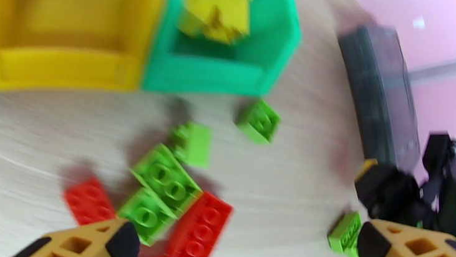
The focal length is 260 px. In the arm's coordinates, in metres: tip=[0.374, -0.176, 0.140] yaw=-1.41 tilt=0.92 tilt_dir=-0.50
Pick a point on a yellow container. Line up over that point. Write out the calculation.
Yellow container: pixel (76, 29)
Spot straight below the gripper: (154, 200)
Gap right in the image: about -0.073 m
Gap up in the image: about 0.123 m
Image right, in the arm's axes = (cos(yaw), sin(yaw)) = (cos(-1.41), sin(-1.41)) = (0.160, -0.987)
Image up, in the arm's axes = (-sin(yaw), cos(yaw)) = (0.987, 0.160)
Move = gap right * image right + gap up * image up = -0.073 * (0.160, -0.987) + 0.123 * (0.987, 0.160) = (0.110, 0.092) m
New position = tip + move = (0.374, -0.176) + (0.110, 0.092) = (0.484, -0.084) m
Length of the move = sqrt(0.110^2 + 0.092^2) = 0.143 m
Lined up to begin with (within 0.02 m)? 0.143 >= 0.02, so no
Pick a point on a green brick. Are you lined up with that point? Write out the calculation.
Green brick: pixel (160, 172)
Spot straight below the gripper: (154, 200)
Gap right in the image: about 0.007 m
Gap up in the image: about 0.020 m
Image right, in the arm's axes = (cos(yaw), sin(yaw)) = (cos(-1.41), sin(-1.41)) = (0.160, -0.987)
Image up, in the arm's axes = (-sin(yaw), cos(yaw)) = (0.987, 0.160)
Move = gap right * image right + gap up * image up = 0.007 * (0.160, -0.987) + 0.020 * (0.987, 0.160) = (0.021, -0.004) m
New position = tip + move = (0.374, -0.176) + (0.021, -0.004) = (0.395, -0.180) m
Length of the move = sqrt(0.021^2 + (-0.004)^2) = 0.021 m
Lined up (within 0.02 m)? 0.021 >= 0.02, so no
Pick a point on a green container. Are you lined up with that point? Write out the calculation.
Green container: pixel (185, 64)
Spot straight below the gripper: (154, 200)
Gap right in the image: about 0.009 m
Gap up in the image: about 0.096 m
Image right, in the arm's axes = (cos(yaw), sin(yaw)) = (cos(-1.41), sin(-1.41)) = (0.160, -0.987)
Image up, in the arm's axes = (-sin(yaw), cos(yaw)) = (0.987, 0.160)
Move = gap right * image right + gap up * image up = 0.009 * (0.160, -0.987) + 0.096 * (0.987, 0.160) = (0.096, 0.006) m
New position = tip + move = (0.374, -0.176) + (0.096, 0.006) = (0.470, -0.170) m
Length of the move = sqrt(0.096^2 + 0.006^2) = 0.096 m
Lined up (within 0.02 m)? 0.096 >= 0.02, so no
